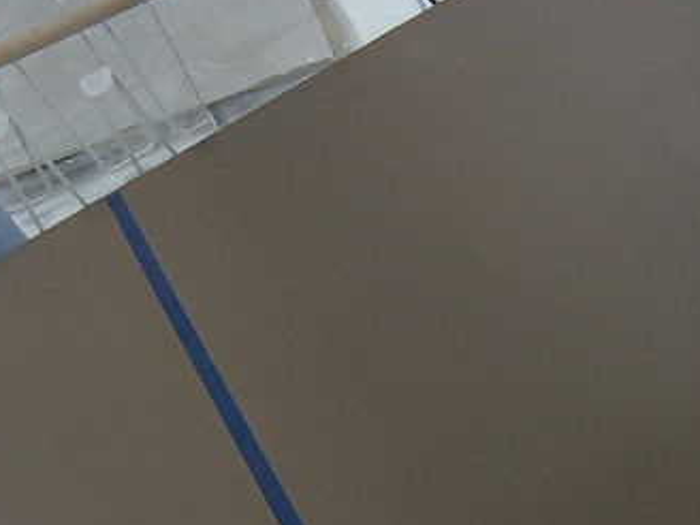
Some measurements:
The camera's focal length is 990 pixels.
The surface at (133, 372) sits fifty-five centimetres from the camera.
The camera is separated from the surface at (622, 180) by fifty-five centimetres.
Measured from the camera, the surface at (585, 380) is forty-nine centimetres away.
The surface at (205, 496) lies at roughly fifty centimetres from the camera.
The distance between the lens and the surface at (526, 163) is fifty-seven centimetres.
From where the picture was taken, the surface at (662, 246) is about fifty-two centimetres away.
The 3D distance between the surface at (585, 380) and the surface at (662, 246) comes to nine centimetres.
